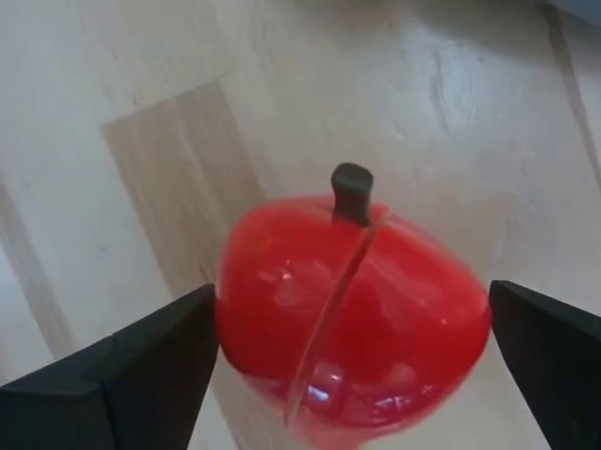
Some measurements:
The scene depth at the red toy apple at <347, 311> is 76 mm.
From where the picture was taken, point <526, 53> is about 110 mm away.
Seen from the camera, point <530, 133> lies at a depth of 113 mm.
In this image, the depth of point <253, 115> is roughly 117 mm.
The camera is separated from point <133, 38> by 116 mm.
